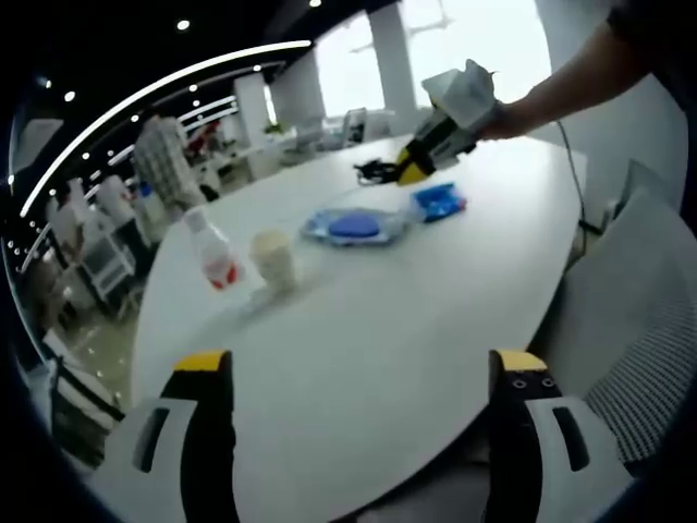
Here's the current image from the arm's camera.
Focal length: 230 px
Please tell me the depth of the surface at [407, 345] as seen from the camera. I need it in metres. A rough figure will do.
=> Roughly 0.25 metres.
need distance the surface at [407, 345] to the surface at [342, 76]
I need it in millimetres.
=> Roughly 4288 millimetres.
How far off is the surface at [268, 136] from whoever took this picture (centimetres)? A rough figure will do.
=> Roughly 308 centimetres.
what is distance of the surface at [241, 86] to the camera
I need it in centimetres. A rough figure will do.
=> Roughly 378 centimetres.
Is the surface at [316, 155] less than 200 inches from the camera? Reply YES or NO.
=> YES.
